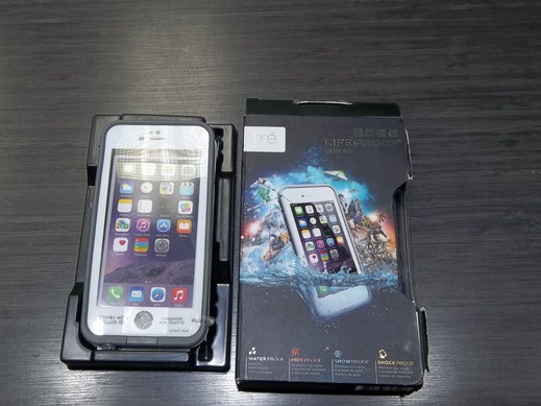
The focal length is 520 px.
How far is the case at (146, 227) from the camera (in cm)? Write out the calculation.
Endpoints: (151, 115), (145, 368)
True size ≈ 16.3 cm
Size in pixels = √((151 − 145)² + (368 − 115)²) = 253 px
Distance = focal length × true size / size in pixels = 520 × 16.3 / 253 = 33.5 cm
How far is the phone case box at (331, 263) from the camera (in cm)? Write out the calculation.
Endpoints: (336, 101), (331, 393)
True size ≈ 18.5 cm
Size in pixels = √((336 − 331)² + (393 − 101)²) = 292 px
Distance = focal length × true size / size in pixels = 520 × 18.5 / 292 = 32.9 cm
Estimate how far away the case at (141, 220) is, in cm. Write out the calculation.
Endpoints: (155, 119), (148, 347)
True size ≈ 14.4 cm
Size in pixels = √((155 − 148)² + (347 − 119)²) = 228 px
Distance = focal length × true size / size in pixels = 520 × 14.4 / 228 = 32.8 cm
